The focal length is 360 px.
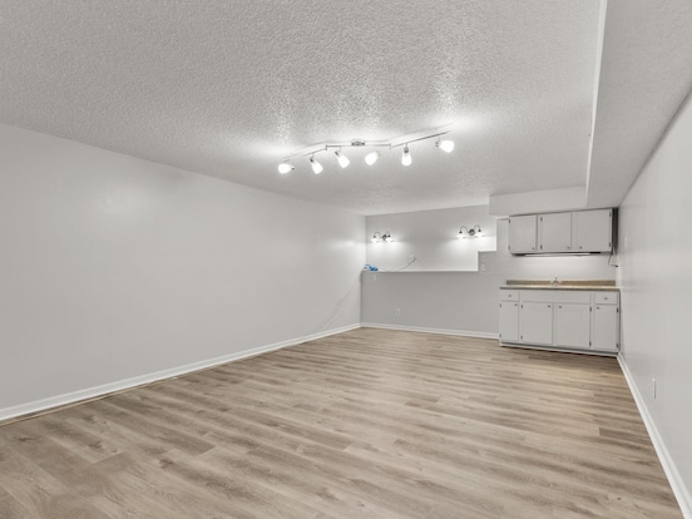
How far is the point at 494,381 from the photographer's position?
3817 mm

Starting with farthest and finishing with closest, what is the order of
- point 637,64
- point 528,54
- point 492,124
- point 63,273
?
point 63,273
point 492,124
point 528,54
point 637,64

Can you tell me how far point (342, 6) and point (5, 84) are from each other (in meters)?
2.40

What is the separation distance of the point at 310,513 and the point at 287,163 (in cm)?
326

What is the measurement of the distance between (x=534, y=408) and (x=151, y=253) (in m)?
4.22

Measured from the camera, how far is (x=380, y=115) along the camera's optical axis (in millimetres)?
2791

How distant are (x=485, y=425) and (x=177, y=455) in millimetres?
2215

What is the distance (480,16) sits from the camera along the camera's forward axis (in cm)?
165

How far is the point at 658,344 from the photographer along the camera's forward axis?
7.77 ft

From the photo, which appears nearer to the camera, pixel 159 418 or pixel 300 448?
pixel 300 448

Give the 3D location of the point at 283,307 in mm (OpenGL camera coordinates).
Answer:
(-975, -772, -5791)

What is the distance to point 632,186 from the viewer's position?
3661 millimetres

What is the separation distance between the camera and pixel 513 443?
2.44m

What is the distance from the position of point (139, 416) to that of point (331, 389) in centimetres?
168

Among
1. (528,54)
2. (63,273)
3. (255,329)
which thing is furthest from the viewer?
(255,329)

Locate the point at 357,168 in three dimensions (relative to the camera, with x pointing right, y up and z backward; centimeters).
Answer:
(15, 107, -422)

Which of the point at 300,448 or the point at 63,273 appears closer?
the point at 300,448

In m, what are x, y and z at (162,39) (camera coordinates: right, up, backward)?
(-0.97, 1.17, -1.96)

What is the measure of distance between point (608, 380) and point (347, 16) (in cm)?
433

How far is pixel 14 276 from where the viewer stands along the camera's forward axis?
3208 mm

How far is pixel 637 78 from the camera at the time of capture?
1676 millimetres

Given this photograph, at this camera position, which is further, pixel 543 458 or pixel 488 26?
pixel 543 458

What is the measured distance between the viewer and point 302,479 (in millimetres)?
2093
